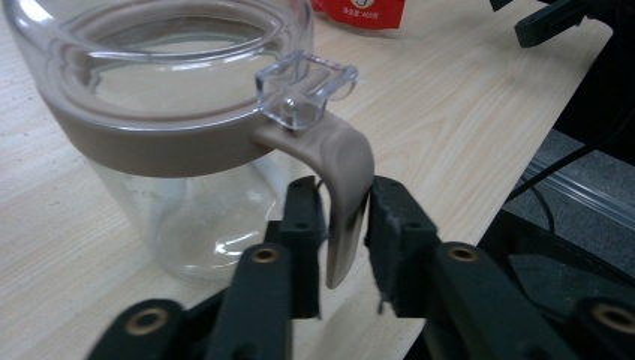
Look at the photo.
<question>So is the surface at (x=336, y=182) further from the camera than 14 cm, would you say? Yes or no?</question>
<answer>no</answer>
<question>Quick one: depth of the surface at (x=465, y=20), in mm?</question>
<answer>About 352 mm.</answer>
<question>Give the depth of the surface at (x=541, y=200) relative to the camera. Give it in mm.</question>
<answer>908 mm, roughly.</answer>
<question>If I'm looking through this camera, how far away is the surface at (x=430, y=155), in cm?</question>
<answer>That's 21.3 cm.</answer>
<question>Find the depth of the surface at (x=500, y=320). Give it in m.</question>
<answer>Roughly 0.051 m from the viewpoint.</answer>
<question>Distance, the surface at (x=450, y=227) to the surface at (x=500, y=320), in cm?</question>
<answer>Roughly 13.4 cm in a straight line.</answer>
